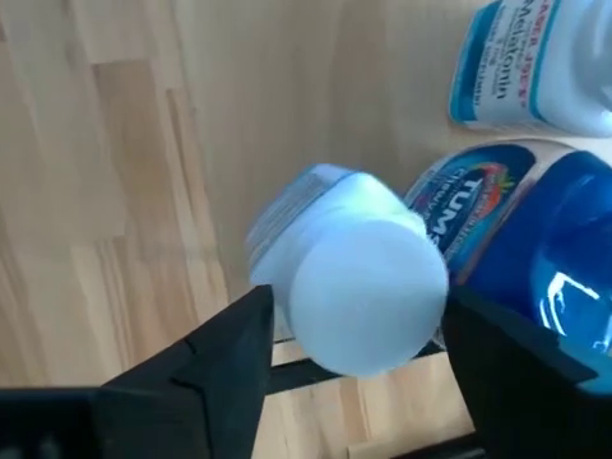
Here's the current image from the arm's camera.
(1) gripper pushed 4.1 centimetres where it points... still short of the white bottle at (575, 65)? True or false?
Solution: false
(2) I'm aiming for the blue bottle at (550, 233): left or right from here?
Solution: right
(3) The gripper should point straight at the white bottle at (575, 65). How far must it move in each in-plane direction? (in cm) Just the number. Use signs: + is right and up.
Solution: (5.8, 5.9)
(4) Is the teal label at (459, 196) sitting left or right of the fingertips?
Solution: right
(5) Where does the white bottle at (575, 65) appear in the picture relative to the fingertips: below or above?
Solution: above
